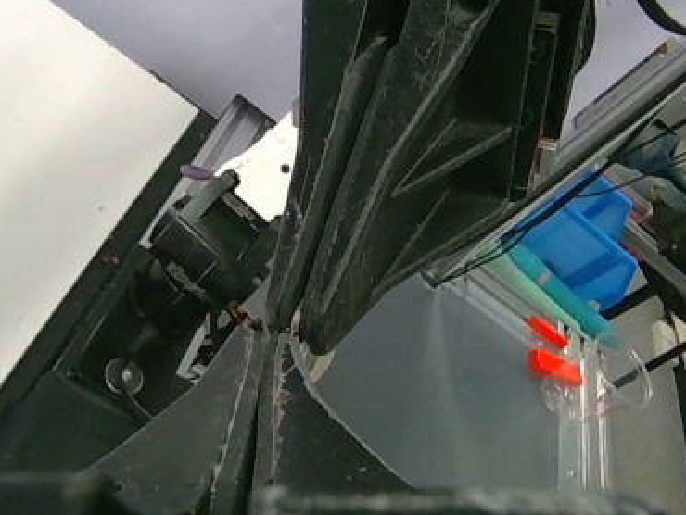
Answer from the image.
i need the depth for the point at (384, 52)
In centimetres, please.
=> Roughly 16.5 centimetres
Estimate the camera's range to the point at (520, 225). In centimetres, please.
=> Roughly 80.1 centimetres
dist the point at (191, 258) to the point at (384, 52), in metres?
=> Roughly 0.348 metres
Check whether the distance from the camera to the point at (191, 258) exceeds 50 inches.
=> No
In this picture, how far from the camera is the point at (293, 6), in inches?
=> Roughly 28.4 inches
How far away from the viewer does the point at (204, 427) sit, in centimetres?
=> Roughly 9.2 centimetres
